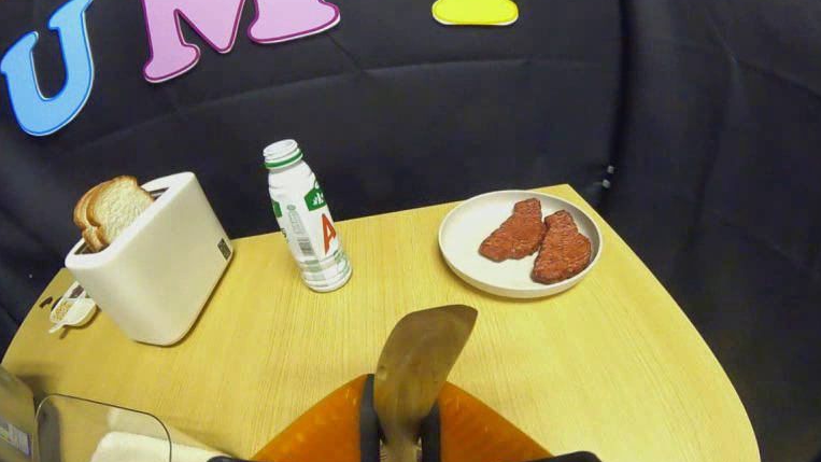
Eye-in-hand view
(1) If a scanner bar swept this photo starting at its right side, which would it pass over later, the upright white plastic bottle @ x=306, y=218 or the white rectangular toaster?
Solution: the white rectangular toaster
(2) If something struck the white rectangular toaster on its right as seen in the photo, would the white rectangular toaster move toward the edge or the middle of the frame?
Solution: the edge
